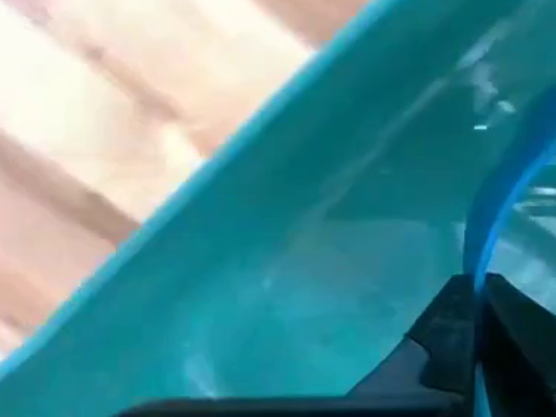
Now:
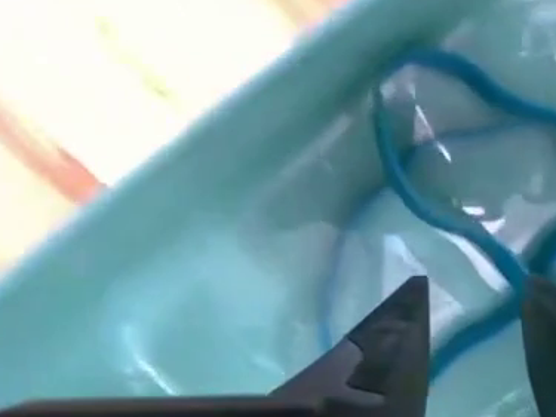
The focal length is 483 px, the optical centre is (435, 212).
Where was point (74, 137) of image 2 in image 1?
[95, 170]
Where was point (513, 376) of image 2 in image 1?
out of view
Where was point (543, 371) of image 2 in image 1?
on the gripper
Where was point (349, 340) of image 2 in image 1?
on the gripper
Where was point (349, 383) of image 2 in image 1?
on the gripper
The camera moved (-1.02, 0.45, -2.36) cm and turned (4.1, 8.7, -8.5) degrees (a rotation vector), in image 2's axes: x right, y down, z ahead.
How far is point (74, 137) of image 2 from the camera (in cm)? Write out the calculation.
Match in image 1: (95, 170)
Lens distortion: small
Without the rotation = (95, 170) rotated by (-4.1, -8.7, 8.5) degrees = (-16, 140)
Shift in x = -16 − 74 = -90 px
Pixels from centre = -16 − 435 = -451 px
Depth = (focal length × move right − pixels from centre × move ahead) / shift = (483 × (-1.02) − (-451) × (-2.36)) / (-90) = (-492.66 − 1064.36) / (-90) = -1557.02 / (-90) = 17.3 cm
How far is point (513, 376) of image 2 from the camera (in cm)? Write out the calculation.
Match in image 1: out of view, so can't triangulate
Depth by eye ≈ 21.2 cm
